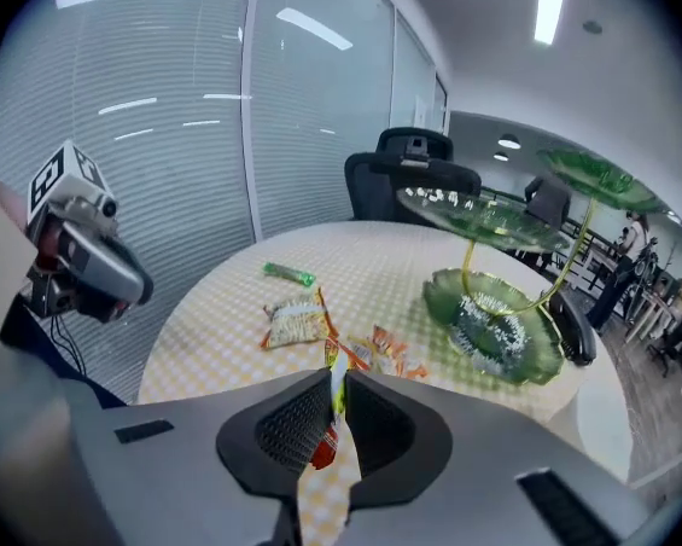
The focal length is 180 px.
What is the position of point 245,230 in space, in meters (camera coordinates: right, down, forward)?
(-0.386, -0.176, 0.682)

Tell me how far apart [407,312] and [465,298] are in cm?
11.4

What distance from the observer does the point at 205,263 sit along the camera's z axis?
1.958 ft

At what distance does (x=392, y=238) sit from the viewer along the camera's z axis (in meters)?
0.58

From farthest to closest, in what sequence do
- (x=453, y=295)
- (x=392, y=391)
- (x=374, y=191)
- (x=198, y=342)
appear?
(x=374, y=191)
(x=453, y=295)
(x=198, y=342)
(x=392, y=391)

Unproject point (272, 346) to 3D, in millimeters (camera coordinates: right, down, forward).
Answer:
(-87, 92, 212)

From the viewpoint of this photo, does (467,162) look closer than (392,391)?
No

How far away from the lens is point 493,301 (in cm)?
28.0

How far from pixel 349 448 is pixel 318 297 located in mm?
189

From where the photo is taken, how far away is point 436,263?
0.44 metres

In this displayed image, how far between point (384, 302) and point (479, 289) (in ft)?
0.63

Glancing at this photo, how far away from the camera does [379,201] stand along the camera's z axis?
28.47 inches

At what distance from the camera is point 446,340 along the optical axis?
24.1cm

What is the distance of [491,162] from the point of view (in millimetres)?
2581

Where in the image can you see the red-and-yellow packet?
[327,439]

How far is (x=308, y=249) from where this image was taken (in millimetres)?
492

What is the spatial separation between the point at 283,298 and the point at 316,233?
338 mm

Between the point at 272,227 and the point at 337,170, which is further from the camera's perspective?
the point at 337,170
